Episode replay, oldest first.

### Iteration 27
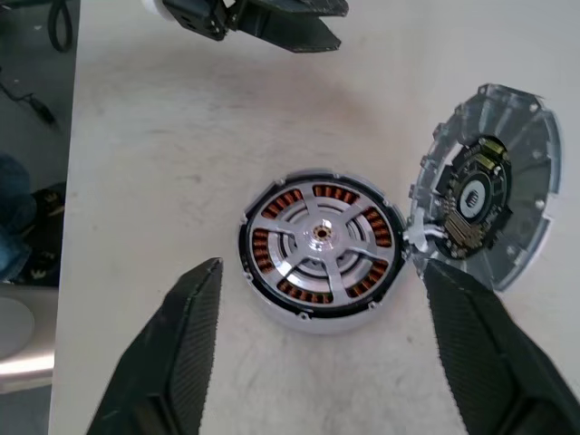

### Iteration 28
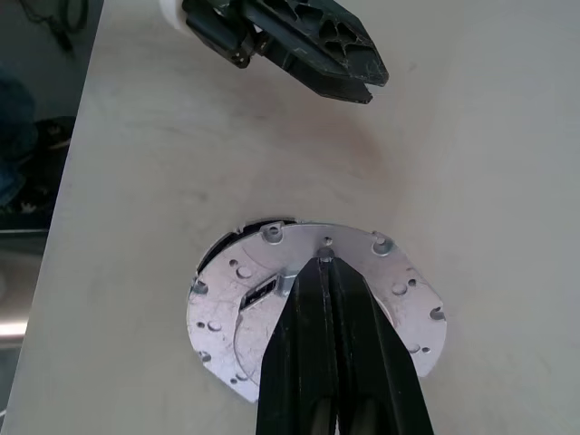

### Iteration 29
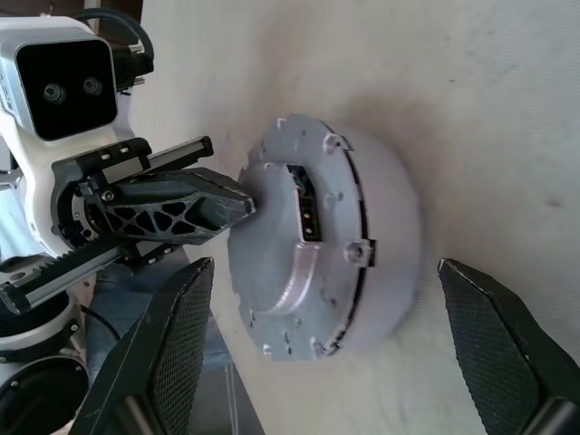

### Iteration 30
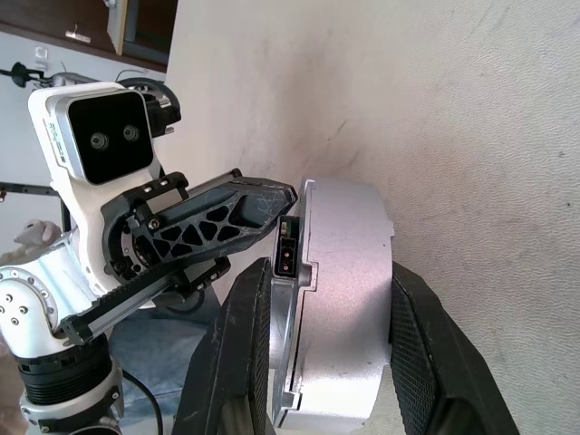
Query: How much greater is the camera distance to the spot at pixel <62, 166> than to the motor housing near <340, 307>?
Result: 79 millimeters
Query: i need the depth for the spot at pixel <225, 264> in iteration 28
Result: 118 millimeters
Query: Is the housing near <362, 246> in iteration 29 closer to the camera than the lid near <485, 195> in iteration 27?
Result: Yes
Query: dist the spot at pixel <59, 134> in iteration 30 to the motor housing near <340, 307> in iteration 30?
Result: 143 millimeters
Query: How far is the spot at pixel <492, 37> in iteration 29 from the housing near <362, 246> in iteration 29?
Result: 71 millimeters
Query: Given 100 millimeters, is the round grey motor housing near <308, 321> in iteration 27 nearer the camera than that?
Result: No
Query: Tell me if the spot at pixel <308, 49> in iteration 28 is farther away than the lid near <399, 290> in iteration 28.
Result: Yes
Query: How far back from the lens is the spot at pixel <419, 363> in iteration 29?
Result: 116 millimeters
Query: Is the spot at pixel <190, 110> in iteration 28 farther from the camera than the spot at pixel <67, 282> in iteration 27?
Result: Yes
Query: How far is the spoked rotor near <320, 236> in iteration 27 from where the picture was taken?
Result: 187 millimeters
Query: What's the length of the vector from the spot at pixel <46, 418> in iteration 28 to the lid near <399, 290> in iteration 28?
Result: 168 millimeters
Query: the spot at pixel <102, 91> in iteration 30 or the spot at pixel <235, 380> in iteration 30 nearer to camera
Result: The spot at pixel <235, 380> in iteration 30
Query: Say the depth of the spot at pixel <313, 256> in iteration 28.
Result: 115 millimeters
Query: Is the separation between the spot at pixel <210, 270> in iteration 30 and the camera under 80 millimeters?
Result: No
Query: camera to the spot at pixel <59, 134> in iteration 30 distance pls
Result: 154 millimeters
